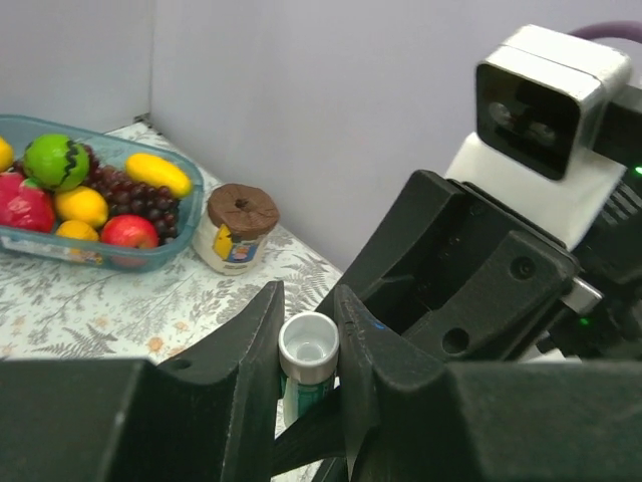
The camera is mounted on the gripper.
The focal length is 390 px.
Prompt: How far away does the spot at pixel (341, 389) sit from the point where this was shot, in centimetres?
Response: 11.9 cm

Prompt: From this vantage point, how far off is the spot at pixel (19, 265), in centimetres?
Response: 56.1 cm

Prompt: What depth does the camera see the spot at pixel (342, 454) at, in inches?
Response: 5.9 in

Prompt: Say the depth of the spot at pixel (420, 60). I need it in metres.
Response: 0.546 m

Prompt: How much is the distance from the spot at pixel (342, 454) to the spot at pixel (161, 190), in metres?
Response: 0.575 m

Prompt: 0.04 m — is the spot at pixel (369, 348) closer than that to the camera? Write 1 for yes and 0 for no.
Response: 0

